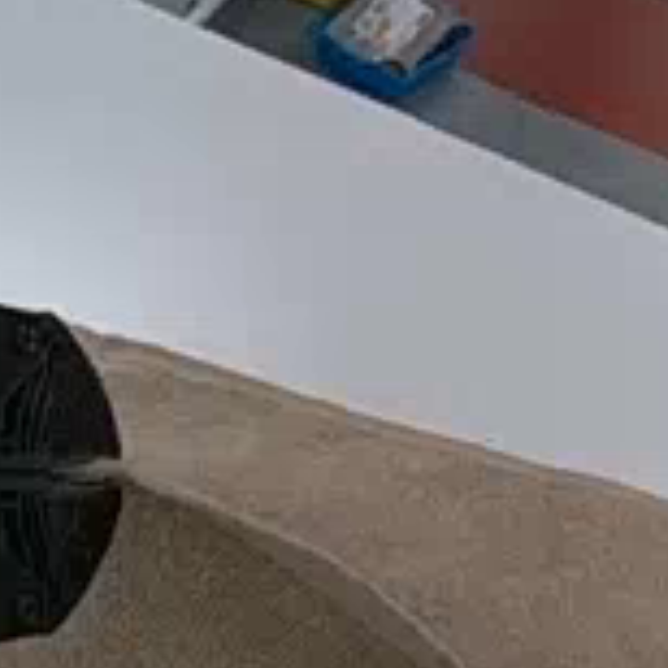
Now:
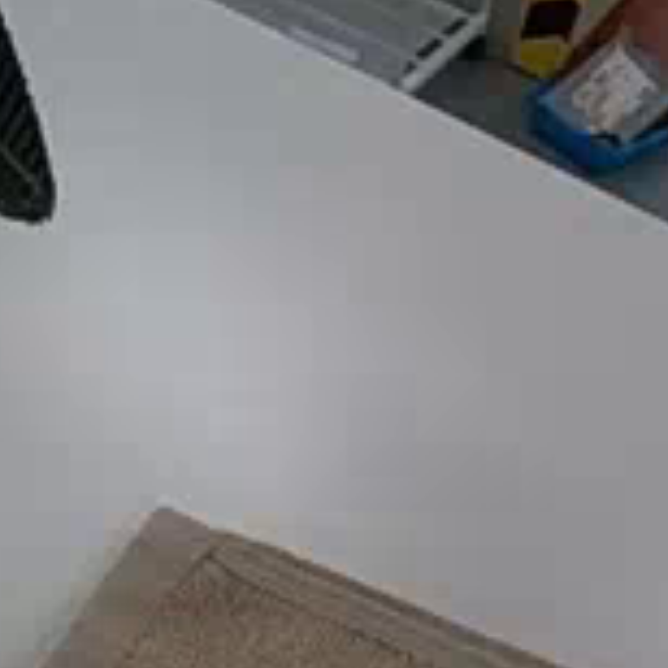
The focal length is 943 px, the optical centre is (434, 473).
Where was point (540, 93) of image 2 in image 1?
[323, 23]
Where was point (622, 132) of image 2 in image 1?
[406, 58]
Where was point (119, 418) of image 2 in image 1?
[3, 268]
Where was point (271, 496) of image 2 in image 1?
[127, 314]
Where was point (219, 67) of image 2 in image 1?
[32, 1]
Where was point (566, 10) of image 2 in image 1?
out of view
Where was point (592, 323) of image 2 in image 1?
[355, 187]
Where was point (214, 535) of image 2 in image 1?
[89, 340]
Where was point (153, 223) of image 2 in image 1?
[2, 127]
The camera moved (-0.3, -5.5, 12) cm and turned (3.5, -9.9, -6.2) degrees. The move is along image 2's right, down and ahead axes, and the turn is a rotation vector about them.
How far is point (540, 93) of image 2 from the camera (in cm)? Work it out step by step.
Match in image 1: (323, 23)
Lens distortion: small
With the camera's turn undone = (323, 23) rotated by (-3.5, 9.9, 6.2) degrees = (532, 92)
Parallax in x = 532 - 540 = -8 px, too small to triangulate
Depth ≈ 188.5 cm
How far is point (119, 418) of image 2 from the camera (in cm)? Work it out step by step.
Match in image 1: (3, 268)
Lens distortion: small
With the camera's turn undone = (3, 268) rotated by (-3.5, 9.9, 6.2) degrees = (210, 304)
Parallax in y = 304 - 418 = -114 px
Pixels from centre = 304 - 473 = -169 px
Depth = (focal length × move down - pixels from centre × move ahead) / parallax = (943 × (-5.5) - (-169) × 12) / (-114) = (-5186.5 - (-2028)) / (-114) = -3158.5 / (-114) = 27.7 cm
